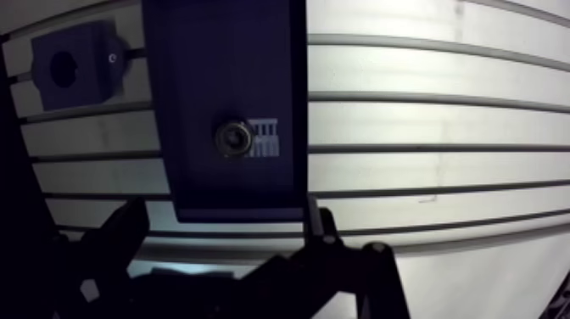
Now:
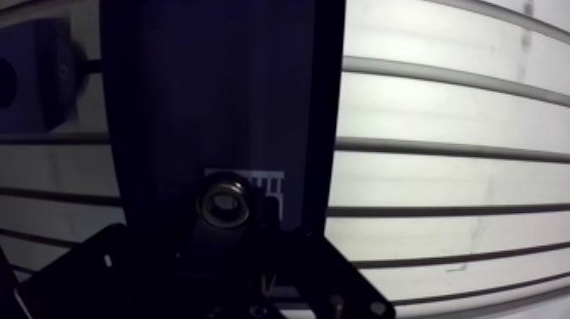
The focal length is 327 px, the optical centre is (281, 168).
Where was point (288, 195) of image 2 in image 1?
[281, 136]
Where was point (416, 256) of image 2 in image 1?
[390, 187]
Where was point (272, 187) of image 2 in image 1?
[270, 131]
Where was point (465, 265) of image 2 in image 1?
[435, 197]
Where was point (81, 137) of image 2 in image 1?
[126, 107]
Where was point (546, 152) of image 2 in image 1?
[496, 99]
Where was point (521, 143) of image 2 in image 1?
[468, 91]
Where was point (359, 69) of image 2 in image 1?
[327, 43]
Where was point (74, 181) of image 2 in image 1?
[120, 141]
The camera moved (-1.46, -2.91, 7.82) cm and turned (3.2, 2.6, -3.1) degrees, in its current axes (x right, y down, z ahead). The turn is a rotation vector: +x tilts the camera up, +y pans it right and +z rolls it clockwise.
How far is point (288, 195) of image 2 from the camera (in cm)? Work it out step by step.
In image 1: (281, 136)
Lens distortion: small
Without the rotation = (281, 136) rotated by (-3.2, -2.6, 3.1) degrees = (267, 154)
Disparity in y = 154 − 195 = -41 px
Pixels from centre = 154 − 168 = -14 px
Depth = (focal length × move down − pixels from centre × move ahead) ÷ disparity = (327 × (-2.91) − (-14) × 7.82) ÷ (-41) = (-951.57 − (-109.48)) ÷ (-41) = -842.09 ÷ (-41) = 20.5 cm
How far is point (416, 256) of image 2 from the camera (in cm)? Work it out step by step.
In image 1: (390, 187)
Lens distortion: too large to triangulate
Estimated depth ≈ 24.1 cm
